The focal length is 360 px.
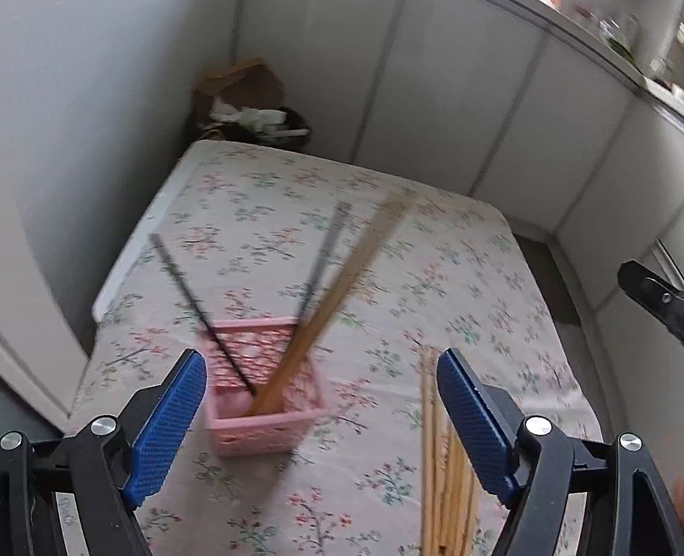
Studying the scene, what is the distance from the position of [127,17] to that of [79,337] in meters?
0.473

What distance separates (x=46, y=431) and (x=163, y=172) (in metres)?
0.557

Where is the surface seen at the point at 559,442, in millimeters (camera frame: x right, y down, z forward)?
(52, 39, 67)

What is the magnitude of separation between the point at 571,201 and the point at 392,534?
3.995ft

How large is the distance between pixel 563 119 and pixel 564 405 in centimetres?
87.8

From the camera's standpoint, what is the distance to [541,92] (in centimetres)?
80.2

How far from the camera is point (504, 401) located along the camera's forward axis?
0.086 metres

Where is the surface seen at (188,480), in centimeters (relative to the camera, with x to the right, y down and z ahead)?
(-12.0, 16.4, 23.2)

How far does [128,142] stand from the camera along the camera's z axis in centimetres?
46.1

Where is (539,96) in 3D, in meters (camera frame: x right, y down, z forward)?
(0.574, -0.509, 0.811)

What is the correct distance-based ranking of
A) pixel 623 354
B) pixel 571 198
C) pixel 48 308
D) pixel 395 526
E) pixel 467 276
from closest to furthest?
1. pixel 48 308
2. pixel 395 526
3. pixel 467 276
4. pixel 623 354
5. pixel 571 198

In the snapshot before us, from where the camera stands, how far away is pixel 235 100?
70.6 centimetres

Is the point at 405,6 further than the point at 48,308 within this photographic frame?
Yes

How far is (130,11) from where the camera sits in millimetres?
316

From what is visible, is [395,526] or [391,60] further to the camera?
[391,60]

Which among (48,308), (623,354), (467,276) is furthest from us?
(623,354)

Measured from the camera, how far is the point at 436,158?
0.997 meters

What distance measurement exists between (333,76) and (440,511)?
940 millimetres

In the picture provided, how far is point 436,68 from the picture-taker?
2.618 ft

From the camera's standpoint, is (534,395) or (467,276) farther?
(467,276)

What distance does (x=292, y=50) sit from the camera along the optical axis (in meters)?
0.783

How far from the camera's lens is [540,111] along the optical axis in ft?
2.768

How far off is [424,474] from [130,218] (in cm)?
59.1
